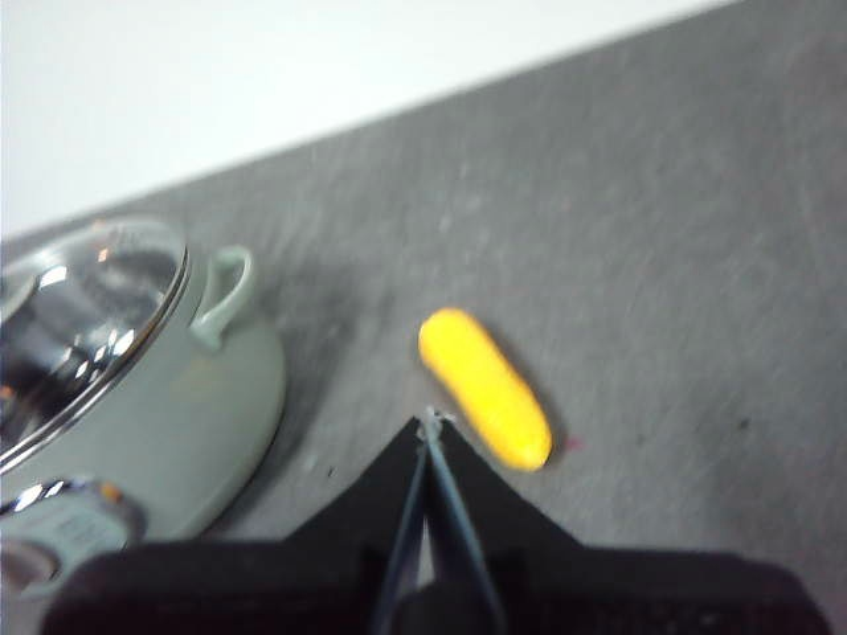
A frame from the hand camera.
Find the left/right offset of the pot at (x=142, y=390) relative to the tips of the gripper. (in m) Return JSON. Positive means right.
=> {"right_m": -0.160}
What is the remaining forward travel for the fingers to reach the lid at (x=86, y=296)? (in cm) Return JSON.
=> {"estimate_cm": 31.4}
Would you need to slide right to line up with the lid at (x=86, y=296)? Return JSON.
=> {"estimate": false}
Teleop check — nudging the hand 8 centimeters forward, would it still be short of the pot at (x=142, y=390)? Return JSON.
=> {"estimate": true}
